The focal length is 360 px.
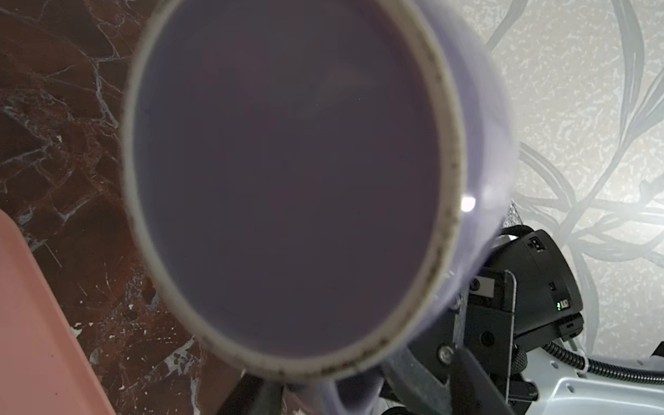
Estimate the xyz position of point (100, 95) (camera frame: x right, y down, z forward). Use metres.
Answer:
(-0.253, -0.119, 0.416)

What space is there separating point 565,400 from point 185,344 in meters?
0.343

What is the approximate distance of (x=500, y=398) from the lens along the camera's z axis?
2.95 inches

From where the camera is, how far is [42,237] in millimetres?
311

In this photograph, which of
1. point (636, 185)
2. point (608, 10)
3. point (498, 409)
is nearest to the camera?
point (498, 409)

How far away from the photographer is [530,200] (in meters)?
0.626

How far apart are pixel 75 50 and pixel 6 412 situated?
32.7 cm

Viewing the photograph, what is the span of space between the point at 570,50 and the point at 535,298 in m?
0.541

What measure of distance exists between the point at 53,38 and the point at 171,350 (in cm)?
32.1

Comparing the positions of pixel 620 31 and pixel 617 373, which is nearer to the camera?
pixel 617 373

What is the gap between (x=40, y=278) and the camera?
0.284m

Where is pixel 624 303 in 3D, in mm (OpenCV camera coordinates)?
(534, 163, 618)

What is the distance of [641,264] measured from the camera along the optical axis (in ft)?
1.961

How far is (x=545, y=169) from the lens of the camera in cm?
60.9

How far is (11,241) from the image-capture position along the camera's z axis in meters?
0.282

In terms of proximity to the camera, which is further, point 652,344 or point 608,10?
point 652,344

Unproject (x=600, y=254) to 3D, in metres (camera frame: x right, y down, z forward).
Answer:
(0.488, 0.079, 0.612)

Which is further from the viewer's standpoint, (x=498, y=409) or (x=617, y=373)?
(x=617, y=373)

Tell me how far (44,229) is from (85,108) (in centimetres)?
13.8

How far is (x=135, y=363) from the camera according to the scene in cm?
33.7

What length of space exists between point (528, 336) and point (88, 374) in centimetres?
30.9

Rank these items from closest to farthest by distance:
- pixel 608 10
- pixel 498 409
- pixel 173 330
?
1. pixel 498 409
2. pixel 173 330
3. pixel 608 10

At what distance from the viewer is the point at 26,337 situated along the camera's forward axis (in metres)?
0.275
